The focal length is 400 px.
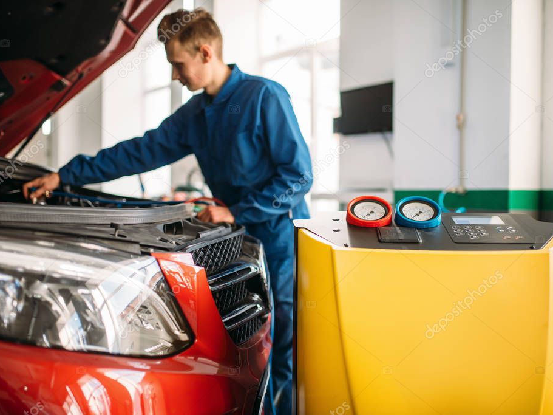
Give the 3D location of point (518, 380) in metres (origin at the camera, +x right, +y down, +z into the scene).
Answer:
(0.43, 0.31, 0.70)

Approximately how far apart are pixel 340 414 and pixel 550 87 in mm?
2107

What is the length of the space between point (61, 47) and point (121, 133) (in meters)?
4.76

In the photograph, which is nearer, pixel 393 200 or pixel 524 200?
pixel 524 200

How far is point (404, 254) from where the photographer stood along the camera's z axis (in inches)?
28.7

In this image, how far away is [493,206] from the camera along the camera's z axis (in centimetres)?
219

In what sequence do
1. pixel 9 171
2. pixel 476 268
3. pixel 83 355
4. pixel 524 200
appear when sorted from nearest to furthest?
pixel 83 355 < pixel 476 268 < pixel 9 171 < pixel 524 200

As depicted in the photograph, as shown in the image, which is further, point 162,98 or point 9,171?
point 162,98

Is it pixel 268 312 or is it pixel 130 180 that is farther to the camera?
pixel 130 180

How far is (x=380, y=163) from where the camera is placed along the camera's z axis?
2.86 m

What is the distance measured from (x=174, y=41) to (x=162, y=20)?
14cm

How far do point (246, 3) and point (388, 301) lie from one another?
449cm

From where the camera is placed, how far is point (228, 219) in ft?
4.00

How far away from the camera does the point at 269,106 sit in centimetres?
141

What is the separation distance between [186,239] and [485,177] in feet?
6.33

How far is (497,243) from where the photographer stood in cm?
75

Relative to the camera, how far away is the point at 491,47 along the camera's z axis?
2.15 m

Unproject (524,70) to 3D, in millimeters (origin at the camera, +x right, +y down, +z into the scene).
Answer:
(1305, -720, 2098)

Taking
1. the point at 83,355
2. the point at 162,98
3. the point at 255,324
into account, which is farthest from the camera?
the point at 162,98

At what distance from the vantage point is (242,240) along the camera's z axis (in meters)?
1.11

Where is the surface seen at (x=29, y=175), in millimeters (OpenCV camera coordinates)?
(-857, -112, 1388)

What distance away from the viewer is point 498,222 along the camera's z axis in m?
0.85

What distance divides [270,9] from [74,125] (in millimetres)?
3497
